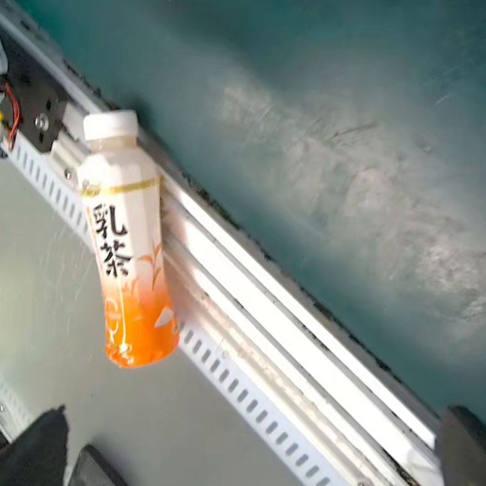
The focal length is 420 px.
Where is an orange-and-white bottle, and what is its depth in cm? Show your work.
Location: (116, 176)
Edges: (108, 111), (149, 363)
Span in pixels = √((149 - 108)² + (363 - 111)²) = 255 px
Physical span ≈ 18.2 cm
Distance from the camera = focal length × physical span / span in pixels = 420 × 18.2 / 255 = 30.0 cm
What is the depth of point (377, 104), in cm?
23.9
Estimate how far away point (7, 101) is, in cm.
40.7
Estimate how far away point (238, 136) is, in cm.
28.5
